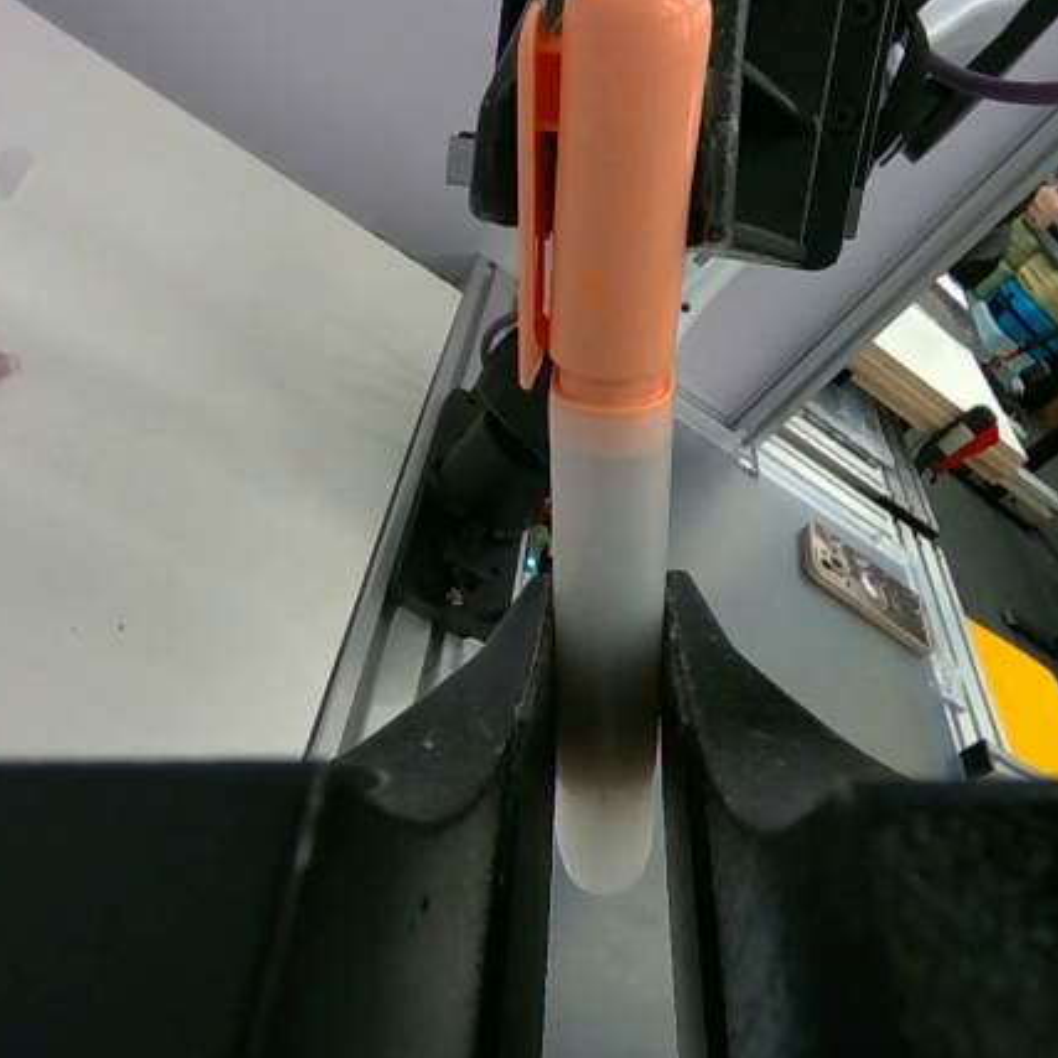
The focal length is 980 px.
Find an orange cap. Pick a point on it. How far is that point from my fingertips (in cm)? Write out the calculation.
Where the fingertips would meet: at (605, 594), depth ≈ 14.9 cm
Orange cap: at (610, 90), depth ≈ 8.7 cm
Ahead = object depth - fingertip depth = 8.7 - 14.9 = -6.2 cm
Right of the fingertips ≈ 0.1 cm
Down from the fingertips ≈ -5.3 cm
Straight-line distance = √(ahead² + right² + down²) = √((-6.2)² + 0.1² + (-5.3)²) = 8.2 cm
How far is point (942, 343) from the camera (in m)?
1.320
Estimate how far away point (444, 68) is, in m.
0.733
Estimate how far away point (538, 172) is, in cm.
9.6
